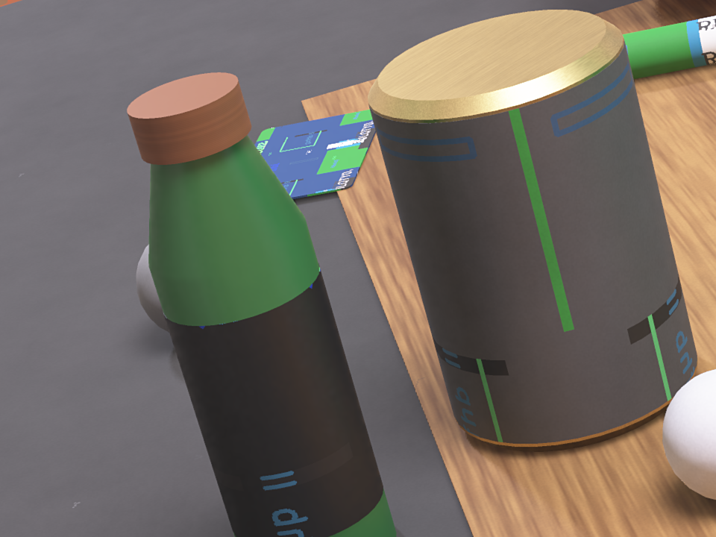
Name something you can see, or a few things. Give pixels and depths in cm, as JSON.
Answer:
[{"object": "bottle", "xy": [253, 322], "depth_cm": 64.7}]

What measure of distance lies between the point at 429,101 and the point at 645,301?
3.36 inches

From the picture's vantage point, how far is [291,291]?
25.58 inches

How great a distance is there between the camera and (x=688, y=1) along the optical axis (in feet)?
3.46

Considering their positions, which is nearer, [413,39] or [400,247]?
[400,247]

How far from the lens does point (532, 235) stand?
681mm

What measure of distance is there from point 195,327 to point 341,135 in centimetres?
36.9

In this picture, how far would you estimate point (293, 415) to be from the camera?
2.158 ft

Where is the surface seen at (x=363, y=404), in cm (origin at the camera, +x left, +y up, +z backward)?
(-0.2, -4.3, -77.8)

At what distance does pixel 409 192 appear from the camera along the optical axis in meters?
0.69

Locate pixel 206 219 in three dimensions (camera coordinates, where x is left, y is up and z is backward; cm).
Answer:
(3.9, 1.3, -64.0)

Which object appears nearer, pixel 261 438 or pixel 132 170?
pixel 261 438

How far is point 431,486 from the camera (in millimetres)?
716

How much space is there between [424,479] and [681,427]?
0.332 ft

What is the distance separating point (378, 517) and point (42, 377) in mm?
220

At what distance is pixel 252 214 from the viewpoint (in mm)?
643

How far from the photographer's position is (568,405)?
70.0cm

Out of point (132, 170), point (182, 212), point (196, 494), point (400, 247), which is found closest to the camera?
point (182, 212)
